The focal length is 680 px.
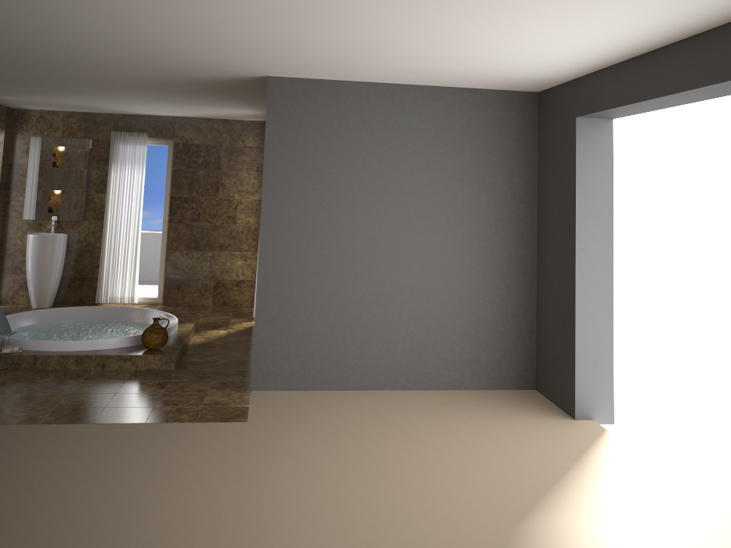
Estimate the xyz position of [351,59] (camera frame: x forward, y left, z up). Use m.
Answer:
(4.52, 0.10, 1.47)

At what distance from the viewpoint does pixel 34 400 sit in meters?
5.24

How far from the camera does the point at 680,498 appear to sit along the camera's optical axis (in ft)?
13.2

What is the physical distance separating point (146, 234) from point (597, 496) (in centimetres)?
925

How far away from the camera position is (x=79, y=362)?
19.9ft

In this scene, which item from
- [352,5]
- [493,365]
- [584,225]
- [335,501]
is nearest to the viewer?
[352,5]

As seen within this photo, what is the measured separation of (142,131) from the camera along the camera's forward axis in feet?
29.2

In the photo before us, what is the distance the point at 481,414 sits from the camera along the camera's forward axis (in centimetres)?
529

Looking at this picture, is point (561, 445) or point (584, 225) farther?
point (584, 225)

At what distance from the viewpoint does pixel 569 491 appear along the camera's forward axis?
4.05 metres

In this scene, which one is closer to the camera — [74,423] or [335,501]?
[335,501]

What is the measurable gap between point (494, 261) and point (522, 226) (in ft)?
1.25

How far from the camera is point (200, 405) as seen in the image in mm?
5246

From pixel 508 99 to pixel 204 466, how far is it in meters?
3.63

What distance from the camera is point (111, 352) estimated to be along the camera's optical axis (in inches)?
243

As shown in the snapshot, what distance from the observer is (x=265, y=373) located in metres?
5.65

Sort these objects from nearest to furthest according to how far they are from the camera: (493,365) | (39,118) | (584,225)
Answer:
1. (584,225)
2. (493,365)
3. (39,118)

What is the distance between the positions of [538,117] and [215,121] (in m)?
4.91

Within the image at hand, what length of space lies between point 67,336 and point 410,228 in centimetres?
360

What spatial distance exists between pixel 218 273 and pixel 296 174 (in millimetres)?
4120

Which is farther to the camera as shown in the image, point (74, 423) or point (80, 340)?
point (80, 340)

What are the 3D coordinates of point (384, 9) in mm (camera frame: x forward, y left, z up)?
(3217, -94, 1310)

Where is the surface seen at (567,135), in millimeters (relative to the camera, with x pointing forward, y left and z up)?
(5139, -1570, 1059)
